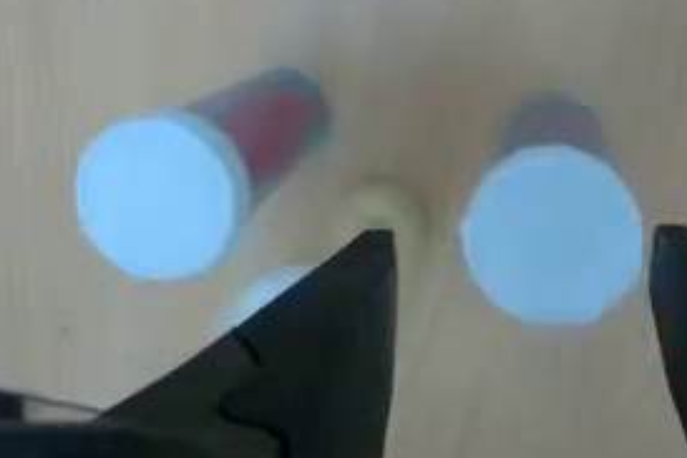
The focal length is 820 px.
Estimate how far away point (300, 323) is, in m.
0.076
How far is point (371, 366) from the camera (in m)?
0.085
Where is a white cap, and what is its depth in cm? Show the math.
Location: (554, 242)
Edges: (552, 147), (552, 323)
Size in the image = 323 - 147 = 176 px
Physical size ~ 2.7 cm
Distance from the camera = focal length * physical size / size in the image = 820 * 2.7 / 176 = 12.6 cm
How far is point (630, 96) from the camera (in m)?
0.175
